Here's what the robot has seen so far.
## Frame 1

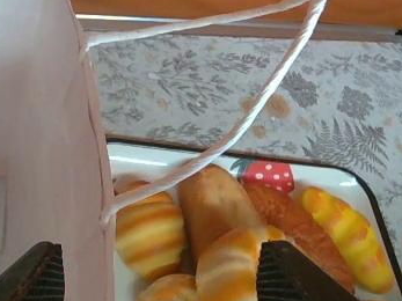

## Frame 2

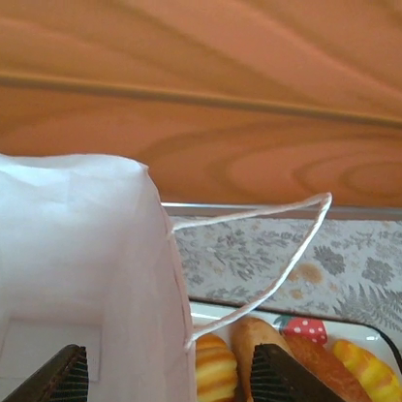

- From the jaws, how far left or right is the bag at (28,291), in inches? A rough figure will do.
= 6 to the left
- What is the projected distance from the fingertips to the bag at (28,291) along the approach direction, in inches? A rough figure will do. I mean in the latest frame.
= 10
